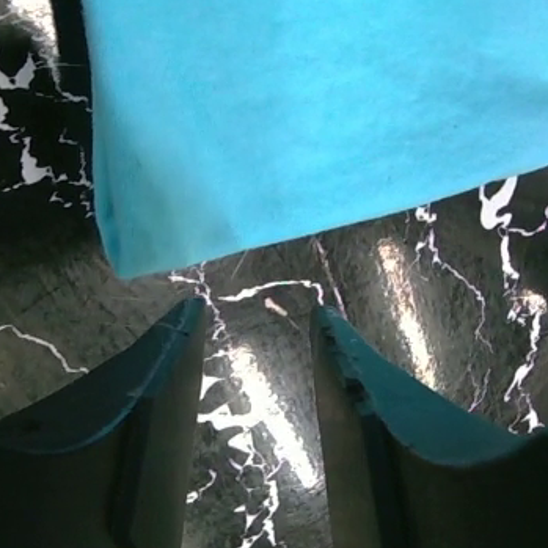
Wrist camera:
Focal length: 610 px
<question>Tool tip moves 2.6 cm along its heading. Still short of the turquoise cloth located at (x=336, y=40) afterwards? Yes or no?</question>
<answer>Yes</answer>
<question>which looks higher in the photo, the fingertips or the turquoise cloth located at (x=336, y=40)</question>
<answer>The turquoise cloth located at (x=336, y=40)</answer>
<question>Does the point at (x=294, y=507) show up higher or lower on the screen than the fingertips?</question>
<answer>Lower</answer>
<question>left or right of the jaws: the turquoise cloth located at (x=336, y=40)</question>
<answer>right</answer>
